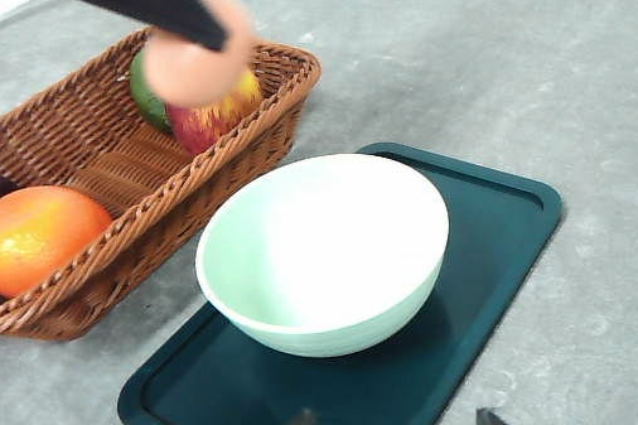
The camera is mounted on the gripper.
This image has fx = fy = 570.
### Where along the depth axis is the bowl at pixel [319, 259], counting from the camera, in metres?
0.355 metres

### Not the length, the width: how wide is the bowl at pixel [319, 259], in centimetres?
12.9 centimetres

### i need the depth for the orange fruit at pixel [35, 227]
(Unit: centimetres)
32.3 centimetres

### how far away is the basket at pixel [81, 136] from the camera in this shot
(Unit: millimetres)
455 millimetres

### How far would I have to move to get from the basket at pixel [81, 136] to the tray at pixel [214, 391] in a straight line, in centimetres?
27.0 centimetres

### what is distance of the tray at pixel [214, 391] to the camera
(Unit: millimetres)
318 millimetres

